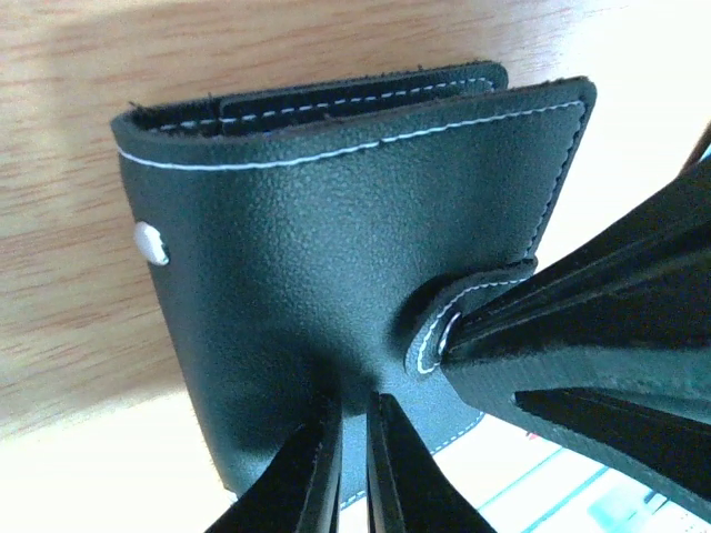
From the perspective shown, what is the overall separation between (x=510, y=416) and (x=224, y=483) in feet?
0.22

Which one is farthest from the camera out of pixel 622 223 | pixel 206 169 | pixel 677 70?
pixel 677 70

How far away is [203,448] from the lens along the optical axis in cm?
10.3

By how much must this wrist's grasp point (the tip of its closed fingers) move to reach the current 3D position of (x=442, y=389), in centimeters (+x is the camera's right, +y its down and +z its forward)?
(2.3, -0.1, 1.7)

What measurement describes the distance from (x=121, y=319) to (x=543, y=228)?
0.09m

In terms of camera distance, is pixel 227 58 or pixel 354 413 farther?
pixel 354 413

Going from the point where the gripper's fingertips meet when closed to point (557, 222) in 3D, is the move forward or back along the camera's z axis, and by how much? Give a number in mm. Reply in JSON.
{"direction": "forward", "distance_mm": 34}

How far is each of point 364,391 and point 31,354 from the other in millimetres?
62

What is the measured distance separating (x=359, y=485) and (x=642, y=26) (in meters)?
0.14

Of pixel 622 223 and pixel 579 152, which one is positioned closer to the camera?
pixel 622 223

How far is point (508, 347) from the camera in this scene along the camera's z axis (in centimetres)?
7.4

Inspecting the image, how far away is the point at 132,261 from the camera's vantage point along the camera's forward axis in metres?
0.07

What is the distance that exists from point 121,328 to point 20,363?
1.6cm

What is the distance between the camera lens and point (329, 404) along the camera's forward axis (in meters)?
0.09

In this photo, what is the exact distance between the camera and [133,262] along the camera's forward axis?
0.07m

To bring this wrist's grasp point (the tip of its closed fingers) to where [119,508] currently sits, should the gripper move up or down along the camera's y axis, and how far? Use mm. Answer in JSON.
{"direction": "down", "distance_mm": 23}

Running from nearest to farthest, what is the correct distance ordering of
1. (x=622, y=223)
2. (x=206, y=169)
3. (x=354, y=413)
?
(x=206, y=169)
(x=622, y=223)
(x=354, y=413)

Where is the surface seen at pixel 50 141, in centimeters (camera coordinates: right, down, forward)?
(-3.9, -1.6, 5.6)

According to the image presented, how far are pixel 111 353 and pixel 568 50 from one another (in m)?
0.11

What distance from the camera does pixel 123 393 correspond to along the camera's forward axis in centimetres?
8.3

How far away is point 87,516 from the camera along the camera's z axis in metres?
0.10

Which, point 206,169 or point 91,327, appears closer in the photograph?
point 206,169

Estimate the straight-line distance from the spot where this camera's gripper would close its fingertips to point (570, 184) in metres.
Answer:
0.09

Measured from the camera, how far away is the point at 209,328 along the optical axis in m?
0.07

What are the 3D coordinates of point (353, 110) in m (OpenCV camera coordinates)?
(0.000, -0.025, 0.072)

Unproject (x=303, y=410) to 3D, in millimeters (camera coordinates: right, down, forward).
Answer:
(-10, 30, 89)

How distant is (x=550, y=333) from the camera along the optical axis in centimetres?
6.7
